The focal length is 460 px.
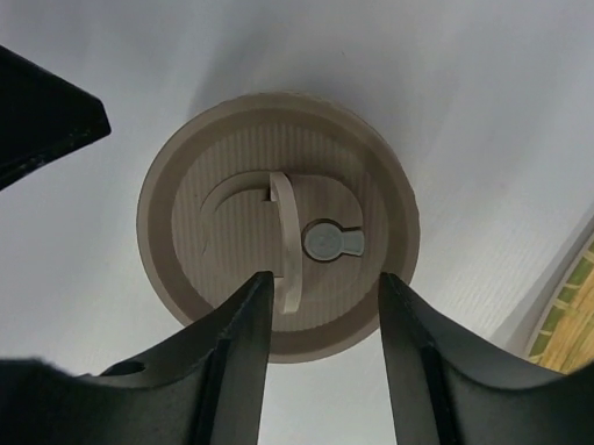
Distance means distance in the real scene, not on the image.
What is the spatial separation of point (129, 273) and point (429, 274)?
0.169 m

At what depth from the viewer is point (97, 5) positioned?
0.735 ft

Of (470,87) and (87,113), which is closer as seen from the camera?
(87,113)

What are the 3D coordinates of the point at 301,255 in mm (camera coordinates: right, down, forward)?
(2, 13, 187)

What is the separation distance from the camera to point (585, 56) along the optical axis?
208 mm

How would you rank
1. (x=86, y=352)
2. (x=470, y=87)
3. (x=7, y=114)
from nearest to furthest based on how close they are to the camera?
(x=7, y=114) → (x=470, y=87) → (x=86, y=352)

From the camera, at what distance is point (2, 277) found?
274 mm

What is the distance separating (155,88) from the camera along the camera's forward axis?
233 millimetres

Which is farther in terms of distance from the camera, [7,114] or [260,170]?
[260,170]

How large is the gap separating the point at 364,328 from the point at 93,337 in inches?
6.94

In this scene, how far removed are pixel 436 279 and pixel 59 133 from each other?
0.632ft

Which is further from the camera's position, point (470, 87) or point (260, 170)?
point (470, 87)

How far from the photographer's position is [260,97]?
0.171 m

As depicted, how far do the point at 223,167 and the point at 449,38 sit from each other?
0.409 ft

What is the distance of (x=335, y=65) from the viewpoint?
22.1 cm

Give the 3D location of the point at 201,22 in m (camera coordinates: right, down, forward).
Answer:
(-0.045, -0.096, 0.221)

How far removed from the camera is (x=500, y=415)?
1.83 inches

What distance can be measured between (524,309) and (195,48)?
225 mm

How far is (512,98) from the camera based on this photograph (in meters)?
0.217

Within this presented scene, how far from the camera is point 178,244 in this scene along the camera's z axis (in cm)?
19.4

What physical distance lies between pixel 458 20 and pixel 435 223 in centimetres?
10.1

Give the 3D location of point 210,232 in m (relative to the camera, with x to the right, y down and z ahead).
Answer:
(-0.035, 0.004, 0.189)

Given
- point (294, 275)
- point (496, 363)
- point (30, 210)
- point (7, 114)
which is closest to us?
point (496, 363)
